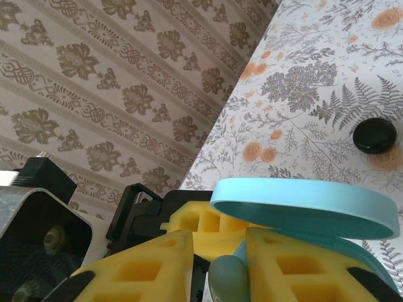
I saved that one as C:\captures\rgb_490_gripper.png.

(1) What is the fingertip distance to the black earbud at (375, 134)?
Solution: 0.308 m
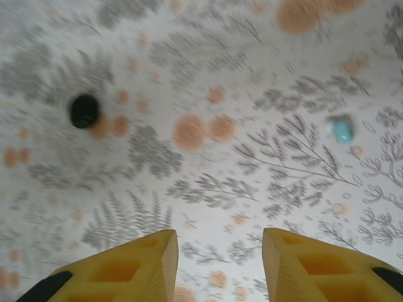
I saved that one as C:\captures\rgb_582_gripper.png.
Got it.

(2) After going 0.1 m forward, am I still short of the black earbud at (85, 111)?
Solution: yep
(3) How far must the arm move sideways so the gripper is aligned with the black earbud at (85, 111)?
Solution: 0.178 m left
